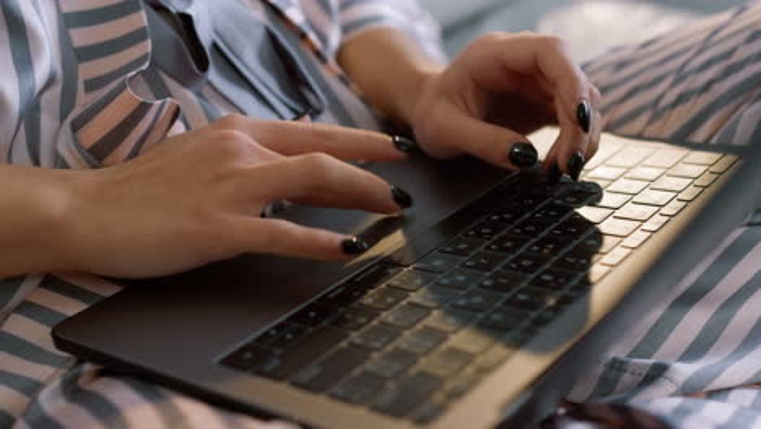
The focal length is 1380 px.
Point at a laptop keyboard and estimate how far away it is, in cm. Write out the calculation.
Location: (475, 283)
Opposite edges: (260, 376), (729, 156)
Apparent size = √((729 − 260)² + (376 − 156)²) = 518 px
Actual size ≈ 23.0 cm
Depth = focal length × actual size ÷ apparent size = 1380 × 23.0 ÷ 518 = 61.3 cm
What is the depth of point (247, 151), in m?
0.670
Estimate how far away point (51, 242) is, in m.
0.662
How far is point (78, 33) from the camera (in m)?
0.729
